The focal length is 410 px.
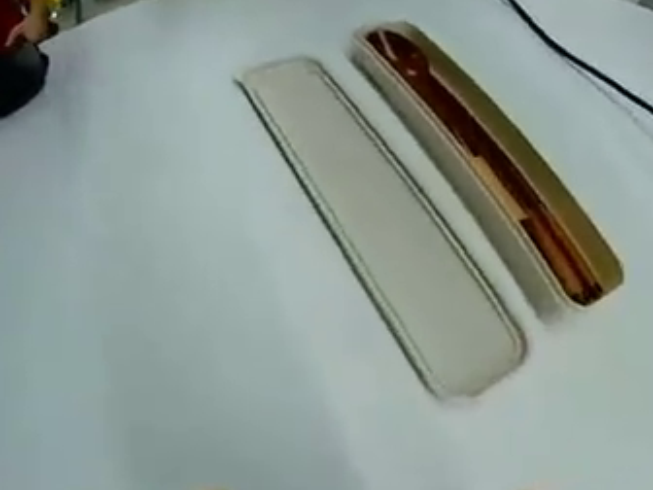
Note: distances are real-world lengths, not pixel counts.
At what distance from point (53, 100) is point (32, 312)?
0.616 ft

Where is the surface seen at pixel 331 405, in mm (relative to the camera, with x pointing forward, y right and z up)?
(159, 1, -65)

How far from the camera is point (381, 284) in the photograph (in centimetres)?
18.8

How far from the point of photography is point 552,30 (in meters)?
0.369

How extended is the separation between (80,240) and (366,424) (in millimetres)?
175

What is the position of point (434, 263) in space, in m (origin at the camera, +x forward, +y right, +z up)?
(0.196, 0.052, -0.008)

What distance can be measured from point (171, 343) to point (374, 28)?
250mm

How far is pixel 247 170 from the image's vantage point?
0.729ft

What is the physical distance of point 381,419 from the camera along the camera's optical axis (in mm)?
157

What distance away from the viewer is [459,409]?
15.9 centimetres

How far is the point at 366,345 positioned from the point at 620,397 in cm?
13.9

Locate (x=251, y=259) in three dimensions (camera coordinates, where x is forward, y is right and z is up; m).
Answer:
(0.193, -0.035, -0.006)

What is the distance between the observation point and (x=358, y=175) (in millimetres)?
222

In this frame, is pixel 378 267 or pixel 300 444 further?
pixel 378 267

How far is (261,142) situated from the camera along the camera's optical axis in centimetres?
23.3

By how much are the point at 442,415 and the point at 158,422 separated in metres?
0.121

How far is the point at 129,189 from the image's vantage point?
0.702 ft

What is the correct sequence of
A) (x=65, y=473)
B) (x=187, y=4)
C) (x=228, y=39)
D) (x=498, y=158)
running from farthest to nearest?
(x=187, y=4) → (x=228, y=39) → (x=498, y=158) → (x=65, y=473)

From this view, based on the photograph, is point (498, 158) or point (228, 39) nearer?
point (498, 158)

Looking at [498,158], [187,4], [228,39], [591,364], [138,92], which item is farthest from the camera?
[187,4]

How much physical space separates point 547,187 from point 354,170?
0.109 metres

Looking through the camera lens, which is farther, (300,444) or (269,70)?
(269,70)

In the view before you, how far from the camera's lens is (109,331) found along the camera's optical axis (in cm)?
17.1
